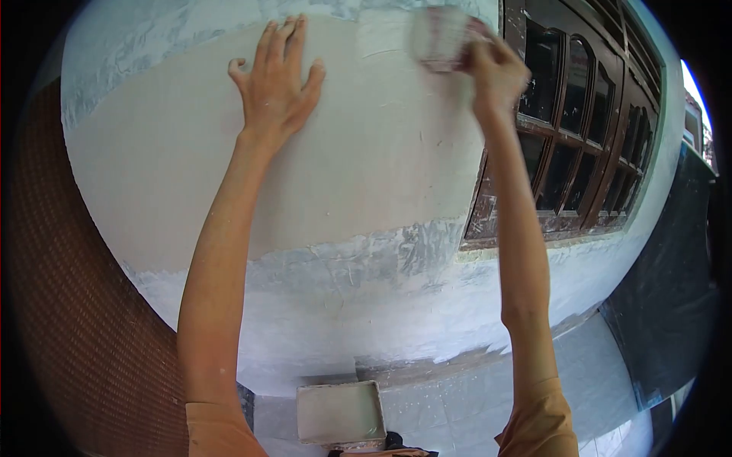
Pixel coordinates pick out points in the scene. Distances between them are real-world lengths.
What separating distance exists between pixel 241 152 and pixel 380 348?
75.0 cm

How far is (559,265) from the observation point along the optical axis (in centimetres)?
59.3

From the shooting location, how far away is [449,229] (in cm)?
42.7

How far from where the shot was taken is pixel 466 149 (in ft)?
1.08

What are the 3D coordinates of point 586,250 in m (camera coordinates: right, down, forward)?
(0.803, 0.058, 0.562)

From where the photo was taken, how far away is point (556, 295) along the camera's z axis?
2.443 ft

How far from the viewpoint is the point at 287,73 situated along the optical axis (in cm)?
19.9

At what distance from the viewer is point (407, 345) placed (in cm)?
75.8

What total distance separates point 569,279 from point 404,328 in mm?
716

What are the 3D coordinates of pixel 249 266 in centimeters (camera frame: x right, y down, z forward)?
(-23.3, 6.6, 42.9)

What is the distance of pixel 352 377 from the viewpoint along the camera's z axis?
939 mm

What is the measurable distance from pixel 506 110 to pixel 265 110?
0.842ft

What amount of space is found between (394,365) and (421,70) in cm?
103.3

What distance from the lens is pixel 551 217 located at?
48.5 cm

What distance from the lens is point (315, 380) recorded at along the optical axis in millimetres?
954

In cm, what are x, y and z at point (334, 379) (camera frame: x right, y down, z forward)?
(-15.1, 69.8, 96.3)

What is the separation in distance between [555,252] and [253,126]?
2.538 ft
